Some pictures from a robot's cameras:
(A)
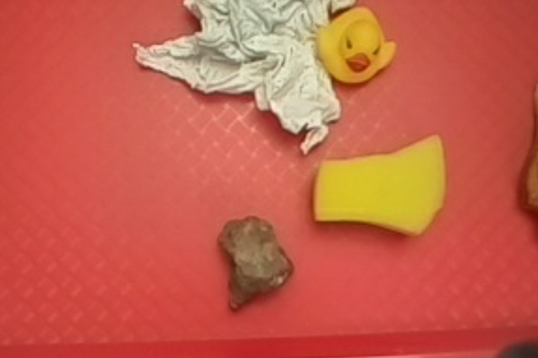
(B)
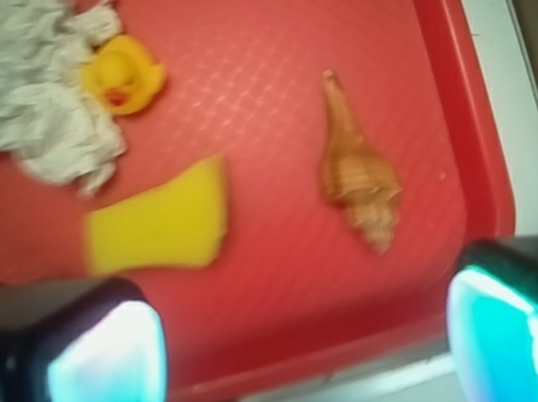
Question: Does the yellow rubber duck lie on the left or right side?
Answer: Left.

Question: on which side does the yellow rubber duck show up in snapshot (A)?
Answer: Right.

